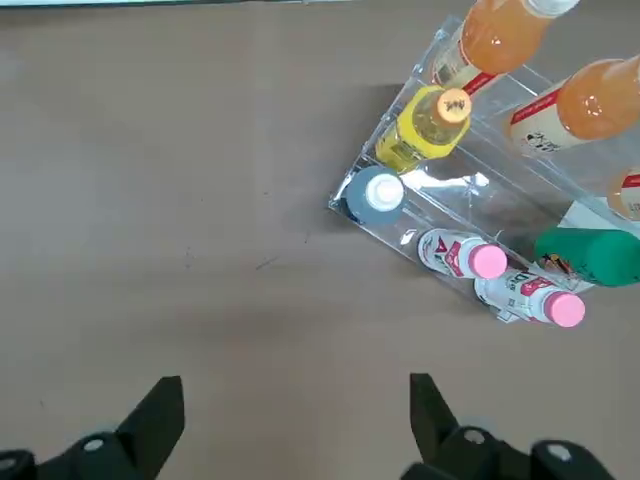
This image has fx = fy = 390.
The lateral shift required before the jaws line up with the green bottle is 317 millimeters right.
The lateral shift required before the jaws line up with the cap @ column 487, row 259 is 195 millimeters right.
The forward distance from the fingertips along the gripper's pointing direction to the green bottle is 269 millimeters.
In the gripper's forward direction, the gap from the tips to the cap @ column 487, row 259 measures 283 millimeters.
